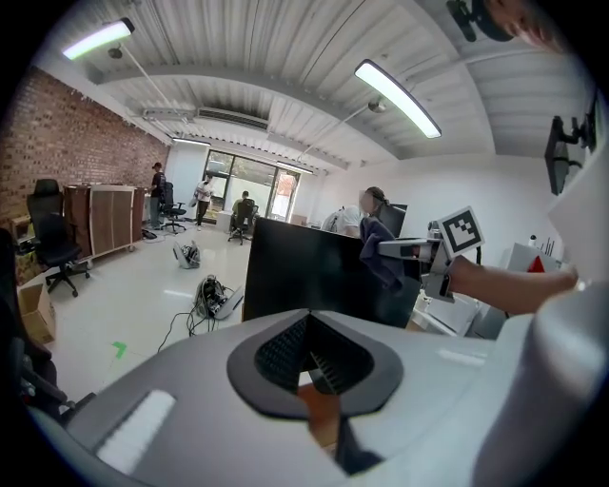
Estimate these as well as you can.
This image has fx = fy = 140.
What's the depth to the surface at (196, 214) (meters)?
4.034 meters.

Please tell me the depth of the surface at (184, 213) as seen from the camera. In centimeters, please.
300.4 centimeters.

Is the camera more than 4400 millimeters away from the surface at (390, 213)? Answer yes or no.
No.

